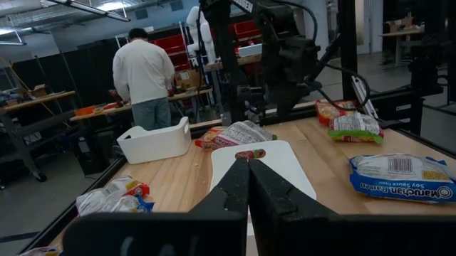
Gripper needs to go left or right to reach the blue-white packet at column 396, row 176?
right
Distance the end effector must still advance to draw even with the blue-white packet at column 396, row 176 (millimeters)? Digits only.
197
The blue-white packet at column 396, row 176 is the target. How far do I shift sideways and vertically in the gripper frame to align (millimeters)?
right by 234, down by 124
